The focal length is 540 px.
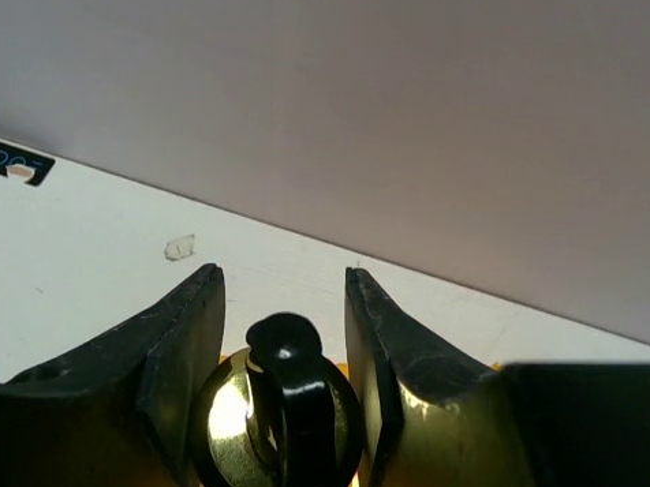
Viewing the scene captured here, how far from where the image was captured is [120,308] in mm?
451

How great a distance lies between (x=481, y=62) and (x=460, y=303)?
24.9 cm

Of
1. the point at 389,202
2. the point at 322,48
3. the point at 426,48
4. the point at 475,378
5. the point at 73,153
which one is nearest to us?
the point at 475,378

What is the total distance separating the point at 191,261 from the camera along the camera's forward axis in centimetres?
47.7

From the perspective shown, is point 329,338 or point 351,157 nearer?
point 351,157

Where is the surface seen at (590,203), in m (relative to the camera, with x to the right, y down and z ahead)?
(0.175, -0.026, 0.359)

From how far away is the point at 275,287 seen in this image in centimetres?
47.3

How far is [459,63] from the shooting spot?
295 mm

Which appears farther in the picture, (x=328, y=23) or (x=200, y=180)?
(x=200, y=180)

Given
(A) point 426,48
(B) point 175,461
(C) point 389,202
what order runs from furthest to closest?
1. (C) point 389,202
2. (A) point 426,48
3. (B) point 175,461

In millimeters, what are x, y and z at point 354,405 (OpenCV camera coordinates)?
(6, 33, 110)

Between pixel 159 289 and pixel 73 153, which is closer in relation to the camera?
pixel 159 289

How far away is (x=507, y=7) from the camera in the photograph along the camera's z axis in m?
0.26

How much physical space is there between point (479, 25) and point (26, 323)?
1.339ft

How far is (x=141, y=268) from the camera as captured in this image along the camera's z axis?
47.0cm

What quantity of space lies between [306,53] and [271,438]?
0.877 ft

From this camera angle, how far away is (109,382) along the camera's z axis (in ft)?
0.22

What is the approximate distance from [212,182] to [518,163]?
25.7 centimetres

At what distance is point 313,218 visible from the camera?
47.4cm

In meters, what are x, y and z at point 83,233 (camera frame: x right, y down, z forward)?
(-0.220, -0.009, 0.479)

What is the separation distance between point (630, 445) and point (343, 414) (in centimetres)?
7.9

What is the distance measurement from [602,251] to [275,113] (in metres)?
0.26

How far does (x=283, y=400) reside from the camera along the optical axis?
0.297 feet
